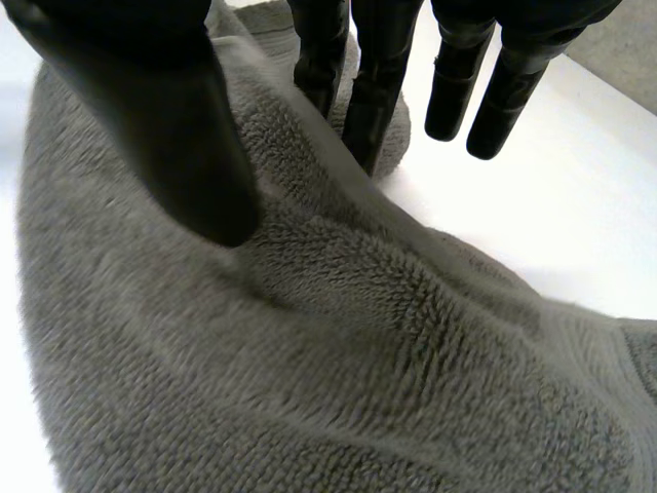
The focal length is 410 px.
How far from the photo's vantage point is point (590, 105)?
0.548m

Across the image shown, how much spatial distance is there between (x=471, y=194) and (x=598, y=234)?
0.134 metres

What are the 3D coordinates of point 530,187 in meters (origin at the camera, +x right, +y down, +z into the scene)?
(0.229, -0.062, 0.448)

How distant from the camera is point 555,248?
405mm

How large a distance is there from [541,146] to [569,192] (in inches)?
2.91

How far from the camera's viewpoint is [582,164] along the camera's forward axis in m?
0.470

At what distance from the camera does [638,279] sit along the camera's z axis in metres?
0.385

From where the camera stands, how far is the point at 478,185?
0.448 meters

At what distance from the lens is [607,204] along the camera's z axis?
0.436 m

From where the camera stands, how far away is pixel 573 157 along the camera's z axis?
0.476m

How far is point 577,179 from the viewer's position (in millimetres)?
455

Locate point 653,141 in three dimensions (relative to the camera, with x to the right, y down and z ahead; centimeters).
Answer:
(41.6, -12.9, 50.6)

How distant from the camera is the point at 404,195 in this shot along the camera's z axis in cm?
43.1

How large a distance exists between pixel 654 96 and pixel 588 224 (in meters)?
0.298

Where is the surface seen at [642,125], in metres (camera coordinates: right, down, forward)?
(0.419, -0.155, 0.528)

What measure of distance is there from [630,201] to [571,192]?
0.063 m
